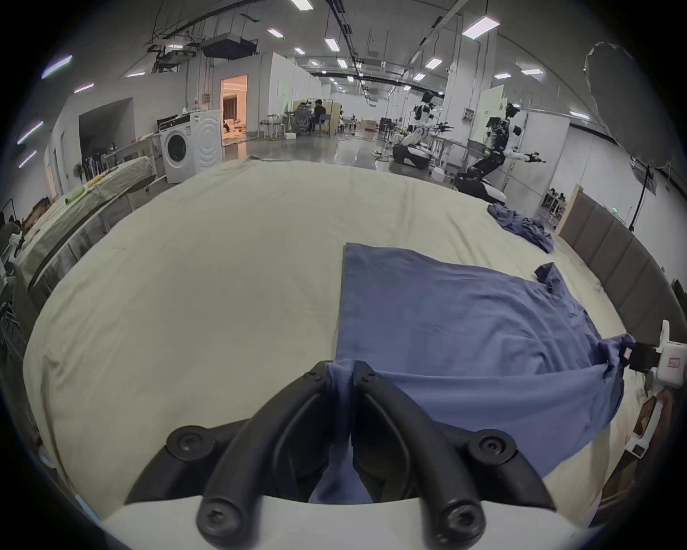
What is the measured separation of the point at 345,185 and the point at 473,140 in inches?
138.47

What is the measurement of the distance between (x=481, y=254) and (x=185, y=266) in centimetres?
54.9

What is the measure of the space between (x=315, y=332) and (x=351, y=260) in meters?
0.129

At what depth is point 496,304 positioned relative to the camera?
0.821 ft

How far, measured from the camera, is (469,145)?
2.596 m

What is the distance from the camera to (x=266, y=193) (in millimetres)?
471

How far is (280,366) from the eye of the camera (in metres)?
0.167

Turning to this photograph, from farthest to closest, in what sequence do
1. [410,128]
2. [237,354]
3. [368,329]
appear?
[410,128]
[368,329]
[237,354]

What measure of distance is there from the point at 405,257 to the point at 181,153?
8.887 feet

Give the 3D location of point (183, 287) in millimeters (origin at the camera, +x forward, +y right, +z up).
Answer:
(215, -211, -15)

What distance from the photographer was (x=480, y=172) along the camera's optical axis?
6.405 feet

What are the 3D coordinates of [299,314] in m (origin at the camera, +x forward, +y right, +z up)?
(0.214, -0.048, -0.042)

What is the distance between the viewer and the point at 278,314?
0.210 metres

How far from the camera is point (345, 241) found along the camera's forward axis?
0.332 m

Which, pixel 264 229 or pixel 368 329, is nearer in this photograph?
pixel 368 329

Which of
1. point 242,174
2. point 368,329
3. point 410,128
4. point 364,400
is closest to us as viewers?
point 364,400

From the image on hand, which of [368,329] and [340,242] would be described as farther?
[340,242]

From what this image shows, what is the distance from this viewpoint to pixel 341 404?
83 mm

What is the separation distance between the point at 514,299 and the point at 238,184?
716 millimetres

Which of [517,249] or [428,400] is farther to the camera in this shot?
[517,249]

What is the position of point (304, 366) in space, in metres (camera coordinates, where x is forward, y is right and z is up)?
(0.171, -0.036, -0.082)

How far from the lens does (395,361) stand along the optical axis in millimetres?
184

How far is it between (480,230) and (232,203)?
64.8 centimetres
